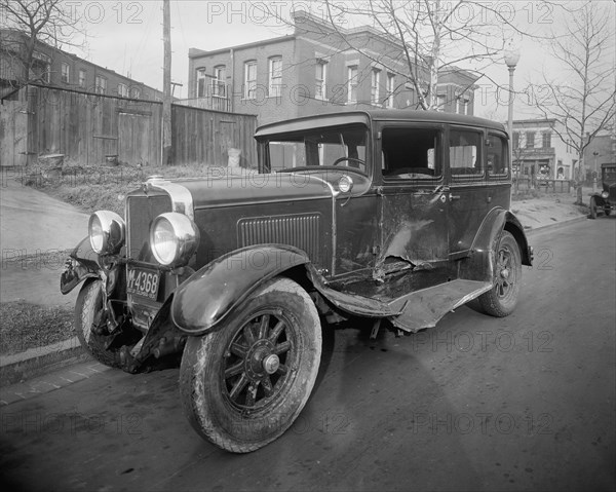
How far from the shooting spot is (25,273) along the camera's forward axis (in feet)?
20.7

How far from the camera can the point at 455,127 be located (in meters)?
4.62

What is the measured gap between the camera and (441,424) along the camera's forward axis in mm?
3084

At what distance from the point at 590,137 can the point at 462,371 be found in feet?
66.2

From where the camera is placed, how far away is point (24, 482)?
8.30 feet

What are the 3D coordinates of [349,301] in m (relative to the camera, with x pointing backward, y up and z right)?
(-3.47, -0.37, 0.28)

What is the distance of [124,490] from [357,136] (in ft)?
9.41

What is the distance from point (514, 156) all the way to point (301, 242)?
33.5 metres

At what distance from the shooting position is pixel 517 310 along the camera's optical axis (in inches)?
223

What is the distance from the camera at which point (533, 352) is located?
14.1ft

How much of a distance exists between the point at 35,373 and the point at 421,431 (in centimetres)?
284

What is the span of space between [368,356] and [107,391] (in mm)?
1993

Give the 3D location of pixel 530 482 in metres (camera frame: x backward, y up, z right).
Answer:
(-2.48, -1.13, 1.07)

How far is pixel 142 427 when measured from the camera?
3080 millimetres

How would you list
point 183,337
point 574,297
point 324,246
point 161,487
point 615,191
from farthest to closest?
point 615,191 → point 574,297 → point 324,246 → point 183,337 → point 161,487

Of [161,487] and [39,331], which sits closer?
[161,487]

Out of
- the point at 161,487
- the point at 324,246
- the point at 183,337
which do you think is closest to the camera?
the point at 161,487

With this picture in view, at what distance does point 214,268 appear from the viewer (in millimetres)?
2826

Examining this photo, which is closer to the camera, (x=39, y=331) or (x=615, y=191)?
(x=39, y=331)

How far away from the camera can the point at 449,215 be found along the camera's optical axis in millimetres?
4676

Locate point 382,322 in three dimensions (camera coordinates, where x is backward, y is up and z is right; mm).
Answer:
(-4145, -608, 596)

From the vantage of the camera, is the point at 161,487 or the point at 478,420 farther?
the point at 478,420

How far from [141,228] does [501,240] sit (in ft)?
11.7
